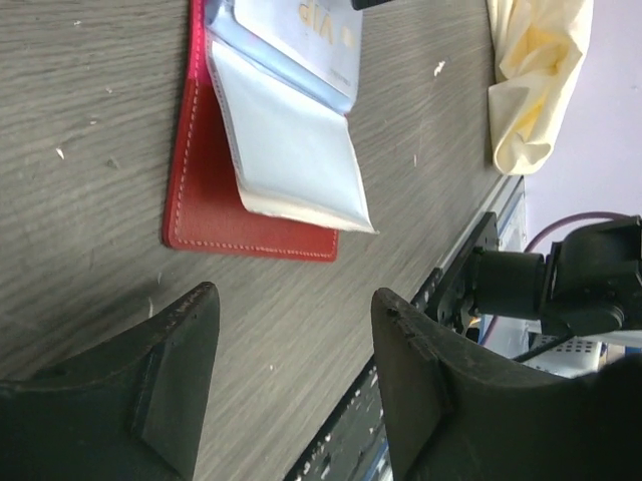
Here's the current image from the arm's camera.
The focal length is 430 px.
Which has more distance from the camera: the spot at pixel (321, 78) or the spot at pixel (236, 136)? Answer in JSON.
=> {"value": "spot at pixel (321, 78)"}
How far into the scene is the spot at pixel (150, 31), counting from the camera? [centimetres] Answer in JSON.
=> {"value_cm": 13.6}
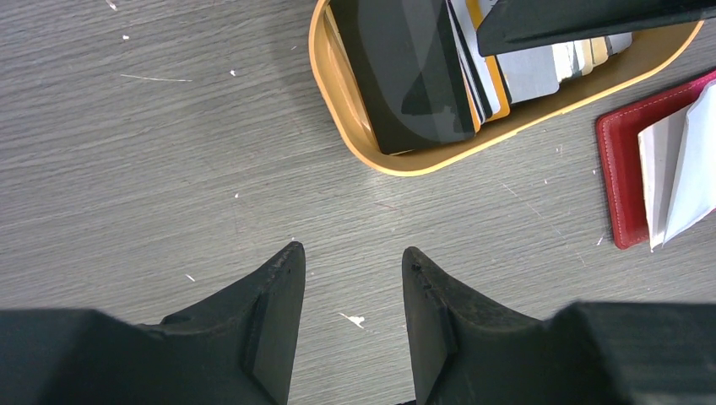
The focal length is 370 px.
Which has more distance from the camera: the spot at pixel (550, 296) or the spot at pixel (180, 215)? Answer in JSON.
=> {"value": "spot at pixel (550, 296)"}
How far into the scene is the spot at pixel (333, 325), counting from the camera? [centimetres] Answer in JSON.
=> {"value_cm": 27.6}
